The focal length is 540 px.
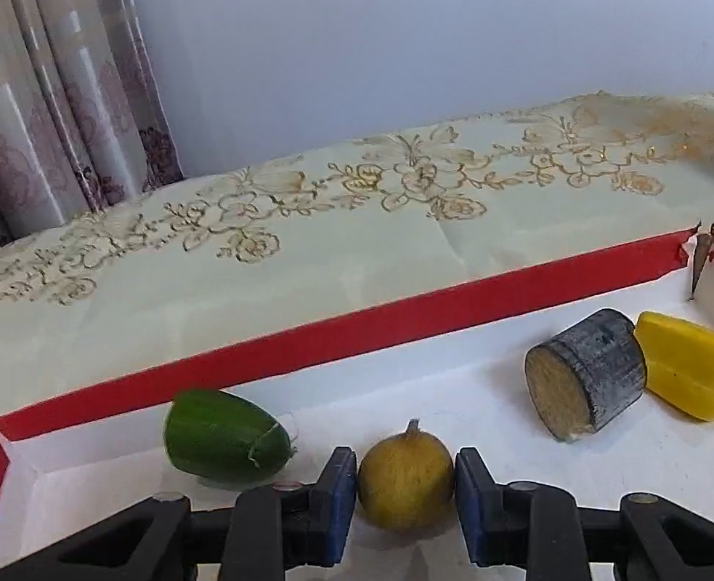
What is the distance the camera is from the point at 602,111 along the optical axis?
16.07 inches

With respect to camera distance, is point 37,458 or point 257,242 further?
point 257,242

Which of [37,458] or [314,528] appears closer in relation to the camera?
[314,528]

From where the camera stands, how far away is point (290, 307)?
0.261 metres

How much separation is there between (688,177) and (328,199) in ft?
0.777

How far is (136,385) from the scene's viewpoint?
7.58 inches

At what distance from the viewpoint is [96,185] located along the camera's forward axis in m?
0.848

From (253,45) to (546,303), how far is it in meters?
0.931

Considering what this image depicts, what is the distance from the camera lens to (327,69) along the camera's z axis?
0.955 m

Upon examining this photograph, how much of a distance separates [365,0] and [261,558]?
0.957m

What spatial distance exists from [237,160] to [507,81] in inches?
22.26

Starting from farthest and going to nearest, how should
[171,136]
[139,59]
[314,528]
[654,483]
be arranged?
[171,136] → [139,59] → [654,483] → [314,528]

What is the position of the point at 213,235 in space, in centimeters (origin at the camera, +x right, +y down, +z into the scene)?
(-8.8, -3.4, 32.7)

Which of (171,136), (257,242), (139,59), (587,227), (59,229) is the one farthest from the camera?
(171,136)

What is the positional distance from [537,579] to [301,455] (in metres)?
0.131

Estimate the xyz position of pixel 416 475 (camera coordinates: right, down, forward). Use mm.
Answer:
(16, 49, 139)

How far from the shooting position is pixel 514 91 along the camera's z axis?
89.5cm

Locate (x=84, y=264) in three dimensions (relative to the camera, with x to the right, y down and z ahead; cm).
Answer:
(-18.6, -2.0, 33.8)

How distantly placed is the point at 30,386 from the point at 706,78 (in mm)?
1035

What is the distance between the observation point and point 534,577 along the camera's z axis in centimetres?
6.6

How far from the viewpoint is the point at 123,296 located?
11.62 inches

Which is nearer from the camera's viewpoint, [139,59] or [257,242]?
[257,242]

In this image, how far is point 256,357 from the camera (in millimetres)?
197
